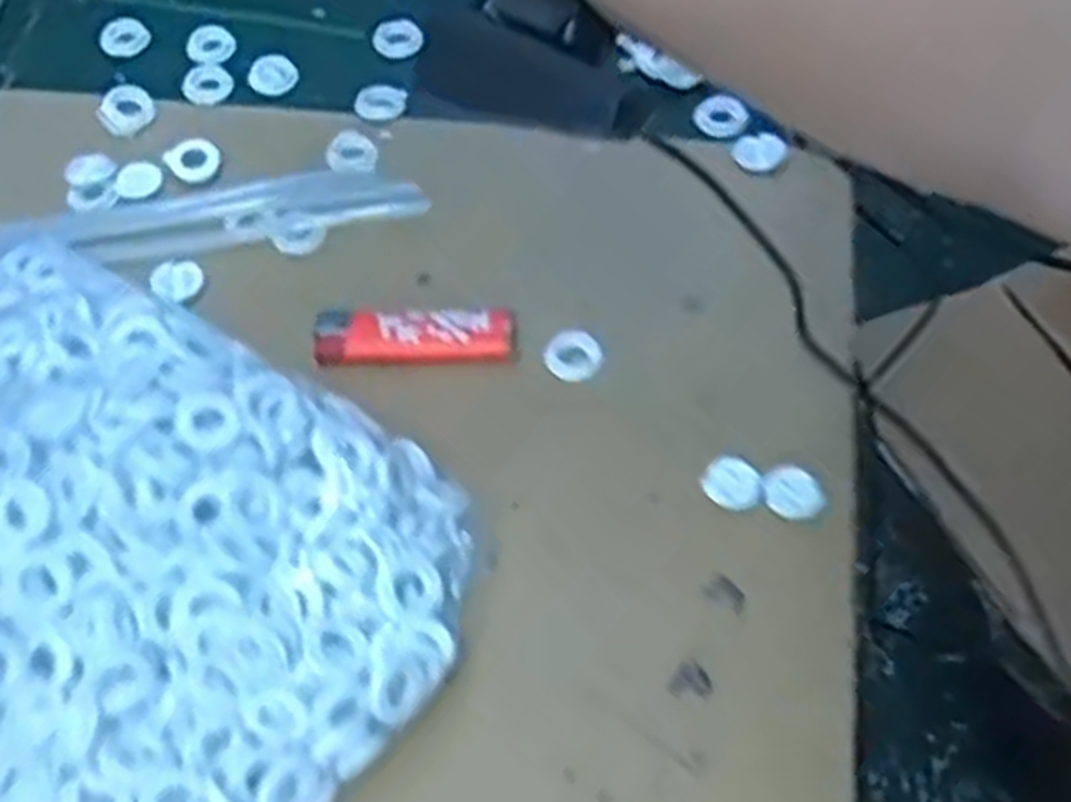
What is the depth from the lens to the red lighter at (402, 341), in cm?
50.1
